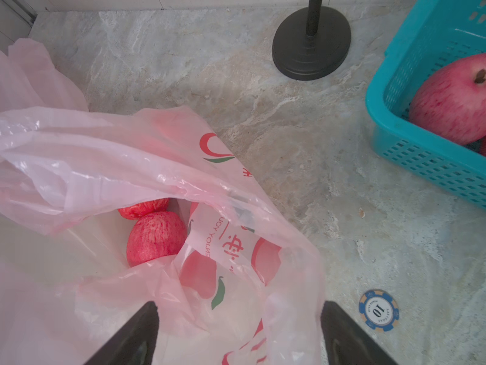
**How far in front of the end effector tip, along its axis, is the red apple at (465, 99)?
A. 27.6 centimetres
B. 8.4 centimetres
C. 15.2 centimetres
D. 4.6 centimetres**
C

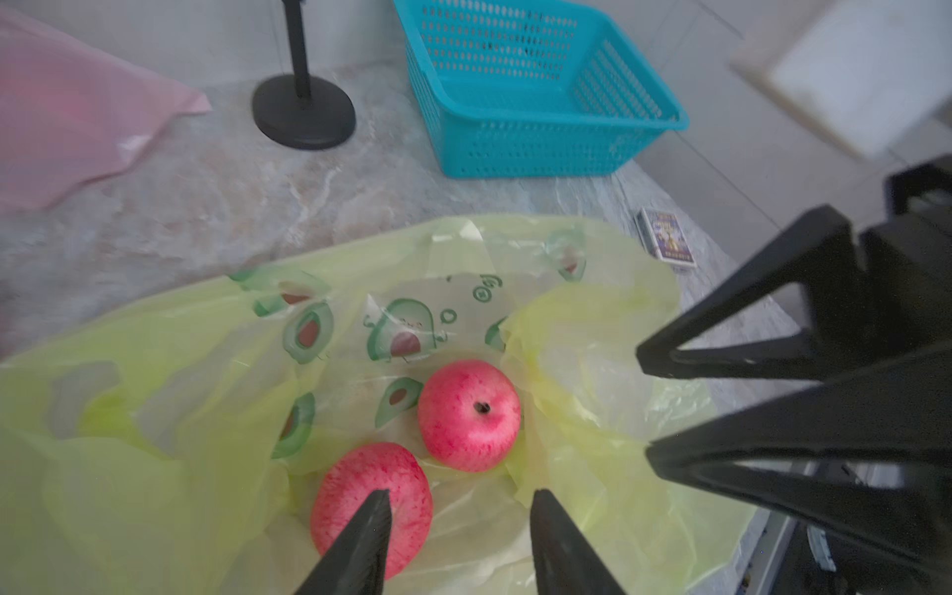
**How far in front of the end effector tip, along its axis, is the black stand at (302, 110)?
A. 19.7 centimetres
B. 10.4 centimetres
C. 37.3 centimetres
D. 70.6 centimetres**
C

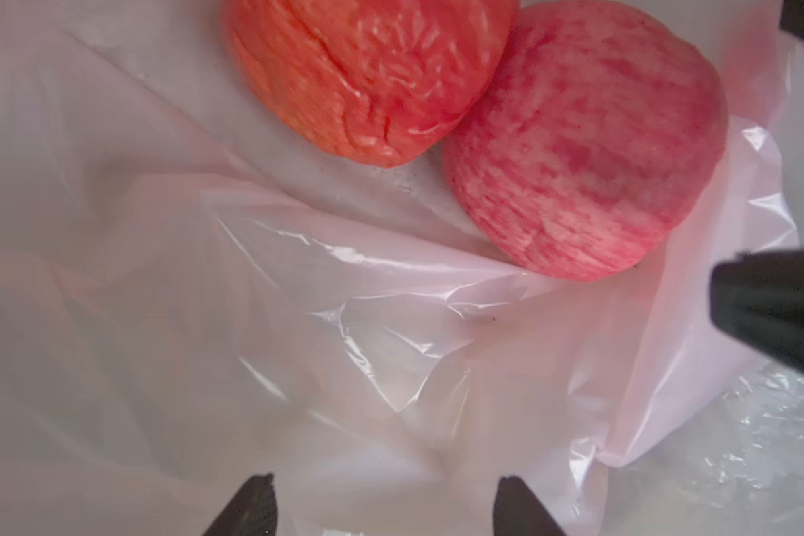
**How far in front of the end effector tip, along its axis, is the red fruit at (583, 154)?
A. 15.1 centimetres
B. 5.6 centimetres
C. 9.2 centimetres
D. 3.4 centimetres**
B

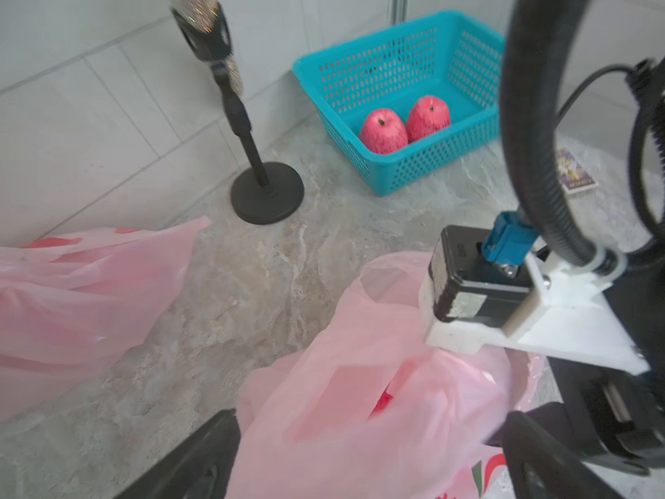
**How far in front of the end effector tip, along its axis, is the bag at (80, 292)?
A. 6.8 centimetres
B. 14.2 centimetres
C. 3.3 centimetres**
B

